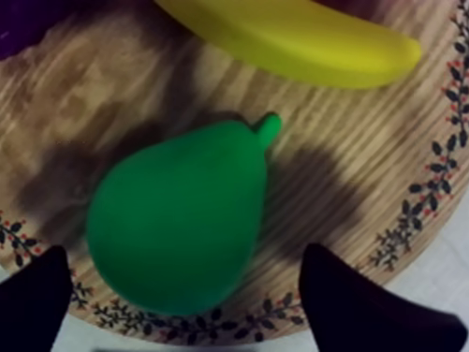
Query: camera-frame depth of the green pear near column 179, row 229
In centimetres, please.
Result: About 11.7 cm from the camera.
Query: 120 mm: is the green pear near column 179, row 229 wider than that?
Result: No
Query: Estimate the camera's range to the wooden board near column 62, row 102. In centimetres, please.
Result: Roughly 15.5 cm from the viewpoint.
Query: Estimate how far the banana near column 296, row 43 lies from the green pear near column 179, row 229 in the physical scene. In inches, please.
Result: About 2.9 in.
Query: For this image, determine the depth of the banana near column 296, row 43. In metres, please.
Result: Approximately 0.113 m.
